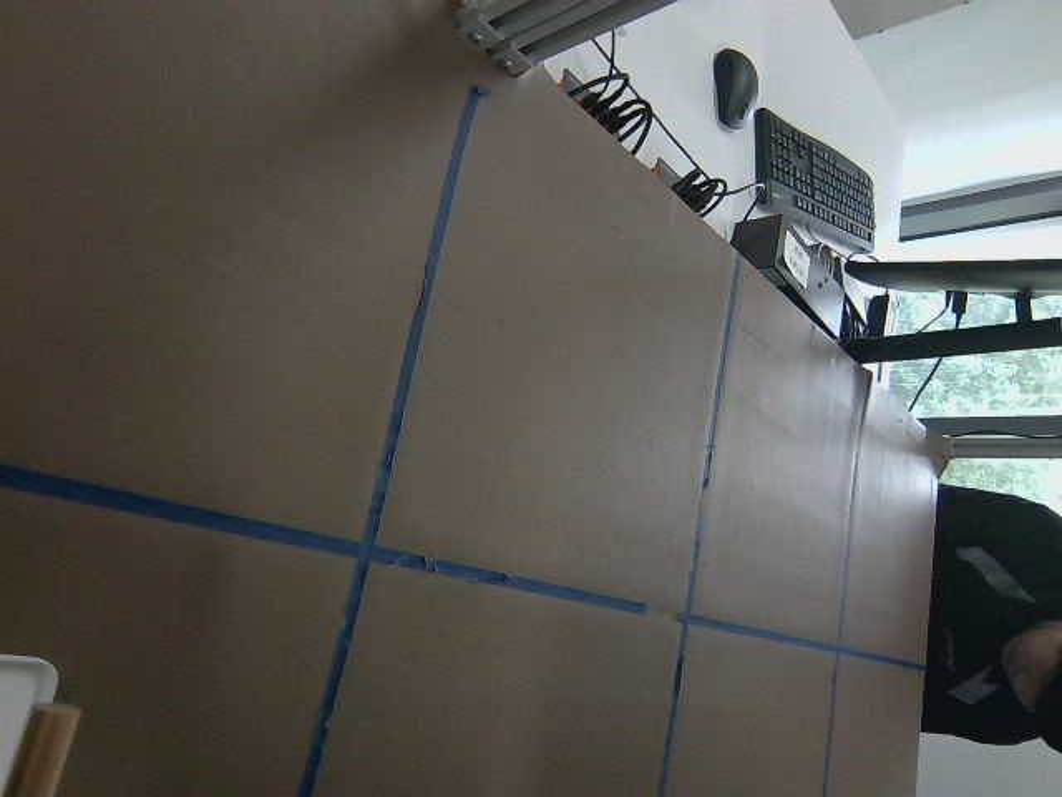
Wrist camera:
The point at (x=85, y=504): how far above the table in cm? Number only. 0.0
